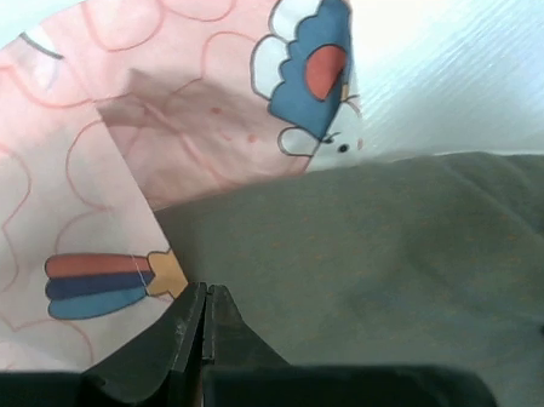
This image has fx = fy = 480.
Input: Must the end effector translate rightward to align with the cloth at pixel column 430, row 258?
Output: Yes.
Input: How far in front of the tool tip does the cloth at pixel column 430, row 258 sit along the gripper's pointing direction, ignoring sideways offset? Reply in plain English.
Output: Along the gripper's pointing direction, the cloth at pixel column 430, row 258 lies ahead of the fingertips by 3.4 cm.
